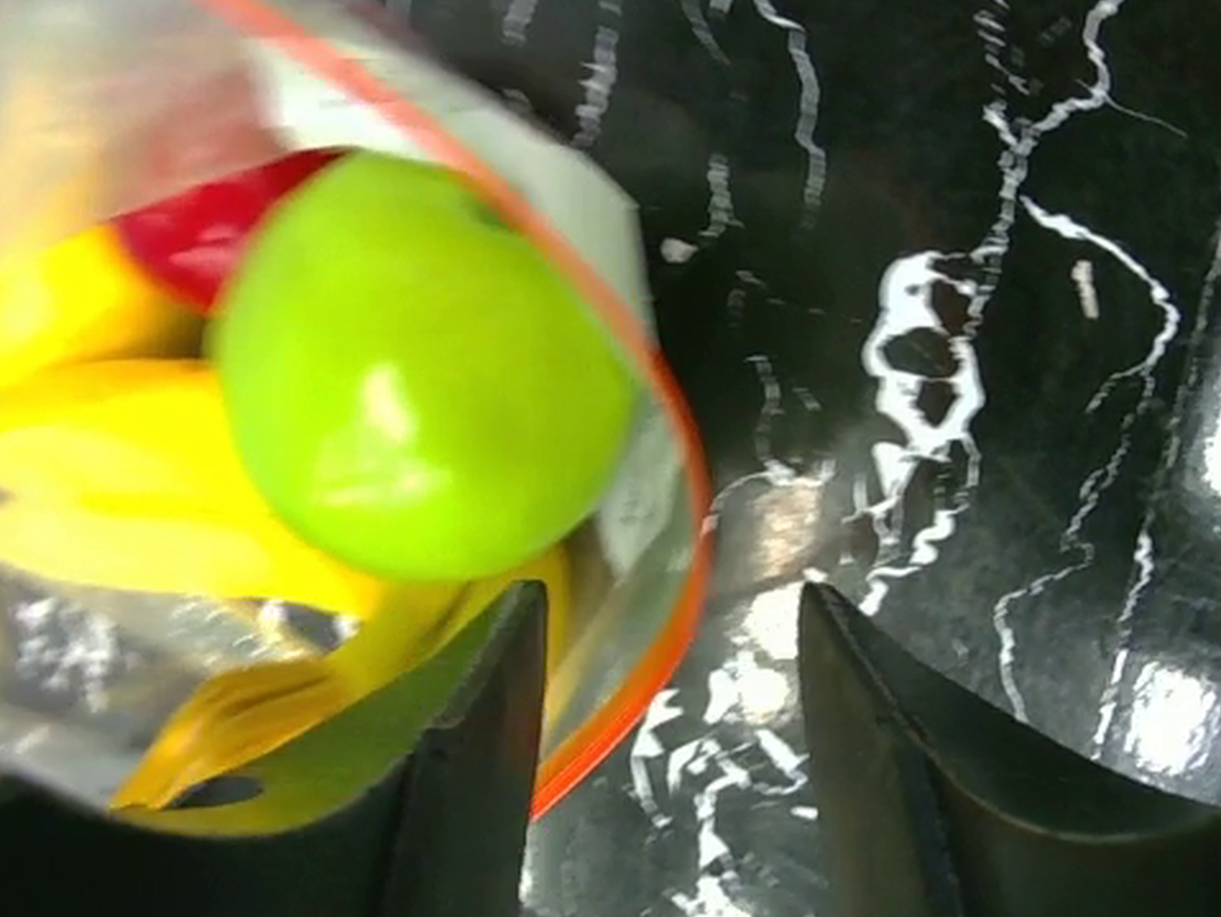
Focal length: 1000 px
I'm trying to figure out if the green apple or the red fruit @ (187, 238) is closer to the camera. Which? The closer one is the green apple.
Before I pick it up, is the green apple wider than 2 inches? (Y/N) Y
